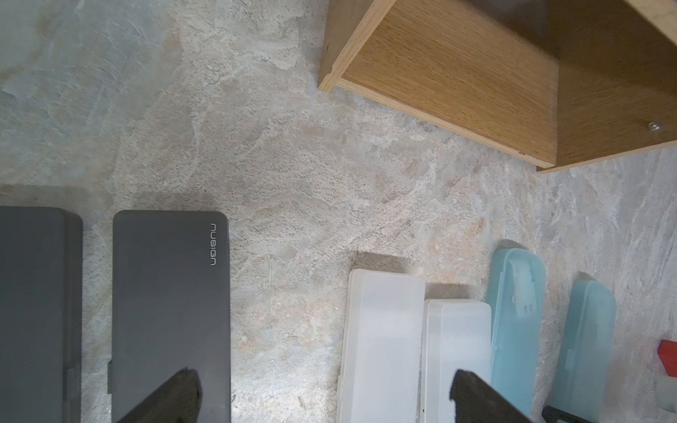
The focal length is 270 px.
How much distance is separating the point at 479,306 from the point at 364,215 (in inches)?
6.00

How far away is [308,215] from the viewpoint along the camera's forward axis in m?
0.24

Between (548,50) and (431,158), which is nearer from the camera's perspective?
(431,158)

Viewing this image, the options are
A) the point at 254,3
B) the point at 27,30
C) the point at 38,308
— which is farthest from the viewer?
the point at 254,3

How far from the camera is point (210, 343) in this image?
0.18 metres

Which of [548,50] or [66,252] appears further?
[548,50]

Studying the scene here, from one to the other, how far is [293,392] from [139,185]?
0.19 m

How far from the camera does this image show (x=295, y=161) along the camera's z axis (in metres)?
0.24

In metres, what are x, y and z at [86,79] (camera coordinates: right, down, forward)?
(-0.169, -0.083, 0.181)

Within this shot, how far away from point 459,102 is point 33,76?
342 mm

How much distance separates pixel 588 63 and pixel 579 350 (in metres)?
0.34

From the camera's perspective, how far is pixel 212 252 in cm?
18.1

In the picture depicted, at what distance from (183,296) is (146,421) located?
0.394 ft

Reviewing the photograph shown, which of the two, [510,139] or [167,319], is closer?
[167,319]

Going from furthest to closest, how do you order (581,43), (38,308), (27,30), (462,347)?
(581,43)
(462,347)
(27,30)
(38,308)

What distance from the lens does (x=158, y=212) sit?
170mm

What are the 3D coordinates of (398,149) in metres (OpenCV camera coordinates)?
(0.060, -0.058, 0.283)

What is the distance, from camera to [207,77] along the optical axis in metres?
0.21

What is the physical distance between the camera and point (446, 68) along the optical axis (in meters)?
0.29

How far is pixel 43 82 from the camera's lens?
17.1 cm

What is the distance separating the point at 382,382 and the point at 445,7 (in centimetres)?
35.0

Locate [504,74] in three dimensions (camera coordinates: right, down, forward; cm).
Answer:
(18.6, -14.4, 32.2)

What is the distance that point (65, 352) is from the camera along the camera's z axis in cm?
14.9
